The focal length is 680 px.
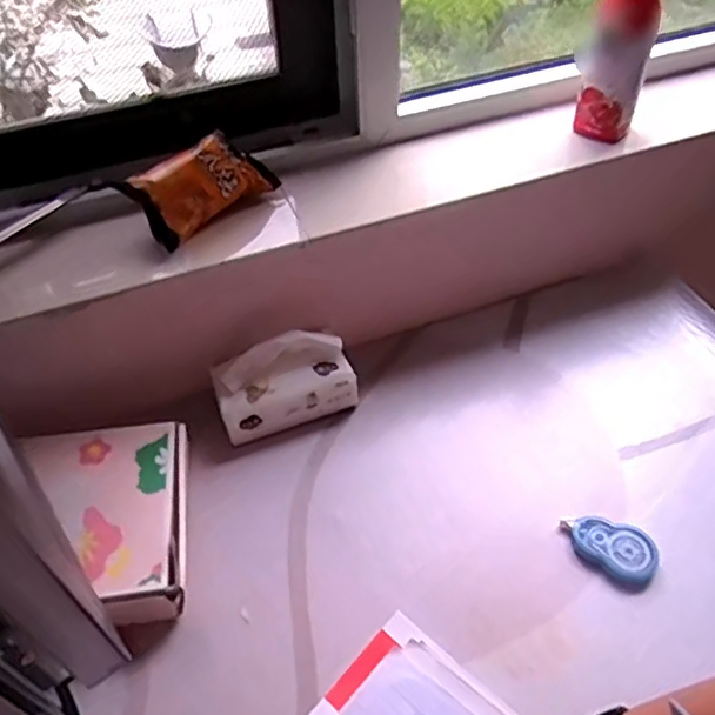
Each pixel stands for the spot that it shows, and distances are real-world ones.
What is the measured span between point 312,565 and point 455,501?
166 millimetres

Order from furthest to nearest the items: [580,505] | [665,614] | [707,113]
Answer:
[707,113] → [580,505] → [665,614]

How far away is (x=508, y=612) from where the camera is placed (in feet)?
2.14

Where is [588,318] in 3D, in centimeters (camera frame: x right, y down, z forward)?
(30.8, -5.3, 91.1)

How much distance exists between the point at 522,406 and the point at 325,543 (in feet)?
0.95

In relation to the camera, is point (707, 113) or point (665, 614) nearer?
point (665, 614)

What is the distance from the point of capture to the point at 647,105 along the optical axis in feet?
3.83

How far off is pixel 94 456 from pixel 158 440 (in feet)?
0.21

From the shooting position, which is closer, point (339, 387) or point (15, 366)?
point (15, 366)

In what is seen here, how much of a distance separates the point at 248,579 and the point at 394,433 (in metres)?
0.23

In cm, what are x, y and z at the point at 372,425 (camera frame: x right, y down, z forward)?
(1.7, 8.0, 80.7)

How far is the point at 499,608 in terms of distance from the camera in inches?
25.80

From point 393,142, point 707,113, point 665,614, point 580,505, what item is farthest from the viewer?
point 707,113

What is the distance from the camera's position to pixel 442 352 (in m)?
0.89

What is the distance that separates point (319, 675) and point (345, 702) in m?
0.05

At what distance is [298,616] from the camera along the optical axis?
656 mm

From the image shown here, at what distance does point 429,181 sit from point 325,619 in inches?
21.21

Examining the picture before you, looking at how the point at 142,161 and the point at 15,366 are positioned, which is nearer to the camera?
the point at 15,366

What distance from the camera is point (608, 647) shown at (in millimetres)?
629

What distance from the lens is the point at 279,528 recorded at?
0.73m

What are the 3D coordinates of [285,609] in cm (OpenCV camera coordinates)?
(-7.1, 24.6, 66.8)

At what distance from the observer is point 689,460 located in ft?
2.52

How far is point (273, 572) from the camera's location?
697 millimetres
